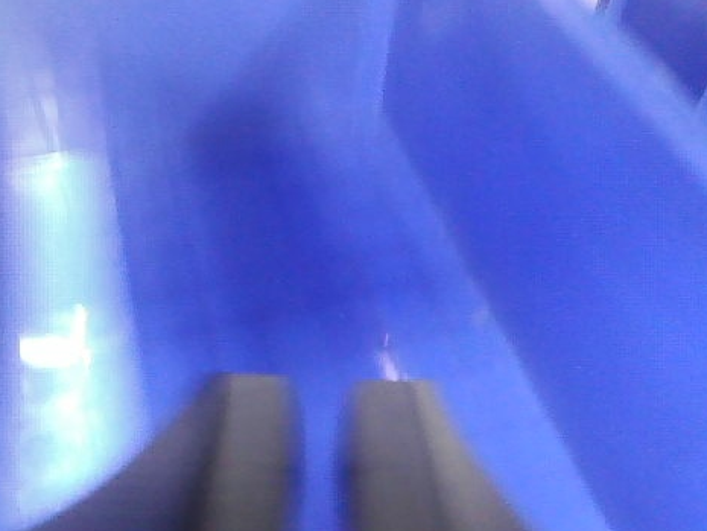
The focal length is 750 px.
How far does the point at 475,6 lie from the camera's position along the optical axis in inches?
14.34

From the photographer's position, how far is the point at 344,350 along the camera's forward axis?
39.1 cm

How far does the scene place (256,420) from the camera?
9.8 centimetres

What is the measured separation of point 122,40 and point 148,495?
38.6cm

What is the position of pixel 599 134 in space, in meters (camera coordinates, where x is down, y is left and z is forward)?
(-0.051, -0.094, 0.297)

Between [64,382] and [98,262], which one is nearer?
[64,382]

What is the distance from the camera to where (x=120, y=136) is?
460 mm

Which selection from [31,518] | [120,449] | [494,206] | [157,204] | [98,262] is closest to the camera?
[31,518]

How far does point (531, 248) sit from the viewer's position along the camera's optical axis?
14.13 inches

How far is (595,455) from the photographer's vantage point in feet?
1.121

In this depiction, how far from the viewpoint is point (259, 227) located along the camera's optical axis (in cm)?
44.1

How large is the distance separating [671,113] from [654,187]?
0.086ft

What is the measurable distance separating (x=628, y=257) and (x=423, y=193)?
0.590ft

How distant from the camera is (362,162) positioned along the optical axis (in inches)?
18.87

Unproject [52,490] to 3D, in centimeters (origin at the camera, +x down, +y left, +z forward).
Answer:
(10.1, 13.5, 33.1)

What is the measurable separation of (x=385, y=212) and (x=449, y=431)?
1.171ft

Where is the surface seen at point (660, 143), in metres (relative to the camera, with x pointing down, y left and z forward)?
(-0.042, -0.105, 0.268)

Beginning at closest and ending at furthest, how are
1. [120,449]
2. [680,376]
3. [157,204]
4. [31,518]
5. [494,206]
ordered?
[680,376] → [31,518] → [120,449] → [494,206] → [157,204]

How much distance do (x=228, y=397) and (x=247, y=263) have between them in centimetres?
32.4

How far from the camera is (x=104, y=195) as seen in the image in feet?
1.469

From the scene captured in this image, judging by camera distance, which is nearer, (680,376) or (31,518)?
(680,376)

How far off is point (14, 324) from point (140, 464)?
0.338 m

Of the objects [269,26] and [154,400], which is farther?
[269,26]
